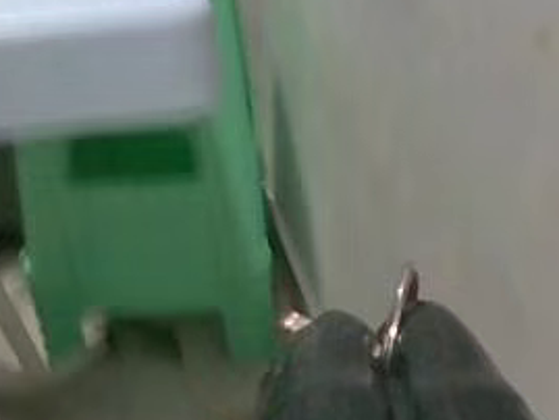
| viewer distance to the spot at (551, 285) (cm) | 46.8 |
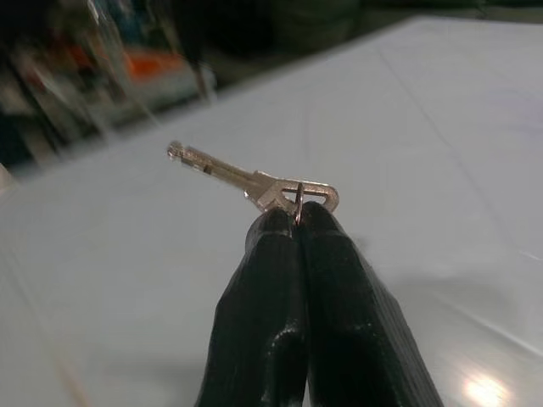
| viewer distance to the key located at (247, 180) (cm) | 11.3 |
